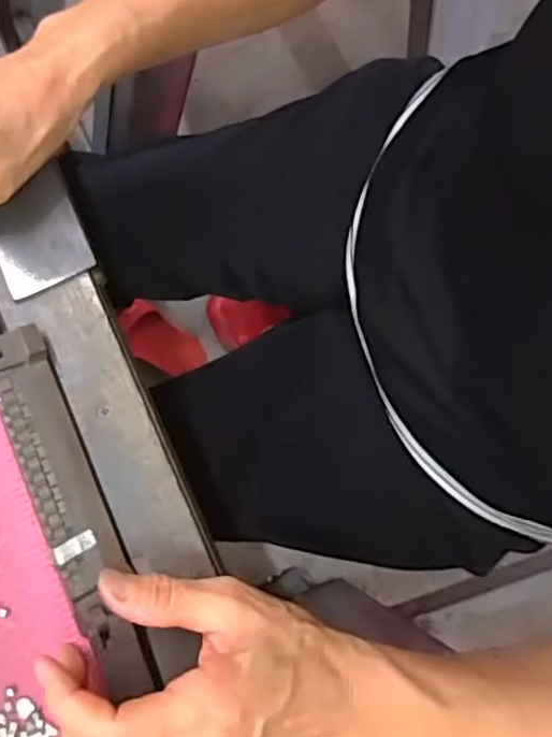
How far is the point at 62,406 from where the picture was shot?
32.5cm

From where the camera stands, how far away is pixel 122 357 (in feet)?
1.114

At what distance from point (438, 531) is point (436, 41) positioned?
0.643m

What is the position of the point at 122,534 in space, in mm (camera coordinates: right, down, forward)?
(-82, 82, 335)

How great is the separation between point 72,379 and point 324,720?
0.193 metres

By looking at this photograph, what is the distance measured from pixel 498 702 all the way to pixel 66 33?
0.362m

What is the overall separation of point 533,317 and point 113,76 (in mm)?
226

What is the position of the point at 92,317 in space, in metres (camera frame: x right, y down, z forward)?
(-0.102, -0.030, 0.339)

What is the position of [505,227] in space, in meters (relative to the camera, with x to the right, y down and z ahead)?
(0.102, -0.069, 0.317)

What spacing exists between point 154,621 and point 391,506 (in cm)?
26.3

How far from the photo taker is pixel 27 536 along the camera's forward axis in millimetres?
317

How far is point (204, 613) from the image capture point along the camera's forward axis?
0.980 ft

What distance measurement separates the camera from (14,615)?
314 mm

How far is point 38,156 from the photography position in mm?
288

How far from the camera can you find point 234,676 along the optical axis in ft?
0.922

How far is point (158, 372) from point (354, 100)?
61.3cm

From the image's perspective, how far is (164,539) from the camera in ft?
1.113

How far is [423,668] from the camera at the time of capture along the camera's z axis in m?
0.331
